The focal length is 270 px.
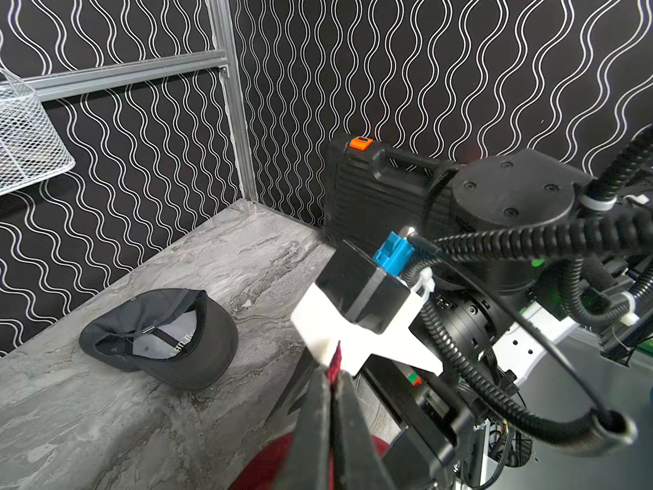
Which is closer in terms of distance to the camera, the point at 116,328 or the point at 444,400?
the point at 444,400

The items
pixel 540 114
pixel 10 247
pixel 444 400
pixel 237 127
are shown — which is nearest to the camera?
pixel 444 400

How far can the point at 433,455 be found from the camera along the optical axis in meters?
0.141

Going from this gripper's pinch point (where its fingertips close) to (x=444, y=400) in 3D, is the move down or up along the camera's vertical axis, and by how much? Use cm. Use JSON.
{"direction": "down", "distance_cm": 3.3}

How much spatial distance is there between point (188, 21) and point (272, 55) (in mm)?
200

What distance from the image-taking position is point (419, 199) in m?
0.542

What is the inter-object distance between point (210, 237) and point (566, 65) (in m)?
0.821

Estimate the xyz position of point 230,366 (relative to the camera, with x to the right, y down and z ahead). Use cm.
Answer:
(-18.0, 21.1, 53.1)

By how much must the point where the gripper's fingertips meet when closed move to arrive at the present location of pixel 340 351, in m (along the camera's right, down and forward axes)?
(0.003, -0.007, 0.011)

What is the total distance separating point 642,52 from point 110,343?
0.895 metres

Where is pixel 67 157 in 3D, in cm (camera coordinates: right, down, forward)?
(-39.7, -12.6, 42.5)

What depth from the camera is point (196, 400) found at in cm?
48.6

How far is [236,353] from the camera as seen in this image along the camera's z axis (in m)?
0.549

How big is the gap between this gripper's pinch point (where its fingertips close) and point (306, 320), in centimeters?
2.8

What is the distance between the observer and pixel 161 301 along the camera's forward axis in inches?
22.85

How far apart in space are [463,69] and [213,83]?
62.0cm

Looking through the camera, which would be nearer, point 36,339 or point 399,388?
point 399,388

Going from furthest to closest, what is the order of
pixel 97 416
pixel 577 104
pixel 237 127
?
pixel 237 127 → pixel 97 416 → pixel 577 104

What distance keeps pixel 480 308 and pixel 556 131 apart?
424mm

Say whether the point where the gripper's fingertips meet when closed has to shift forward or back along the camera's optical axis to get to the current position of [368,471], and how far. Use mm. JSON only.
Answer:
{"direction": "back", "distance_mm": 39}

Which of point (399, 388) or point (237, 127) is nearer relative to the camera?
point (399, 388)

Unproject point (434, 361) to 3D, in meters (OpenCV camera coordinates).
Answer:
(0.058, 0.059, 0.149)

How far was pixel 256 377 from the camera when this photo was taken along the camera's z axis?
515 millimetres

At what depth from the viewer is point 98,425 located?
0.457m

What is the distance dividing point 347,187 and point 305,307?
0.529 m

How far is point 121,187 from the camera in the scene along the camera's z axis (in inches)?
24.66

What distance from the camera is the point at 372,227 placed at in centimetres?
64.5
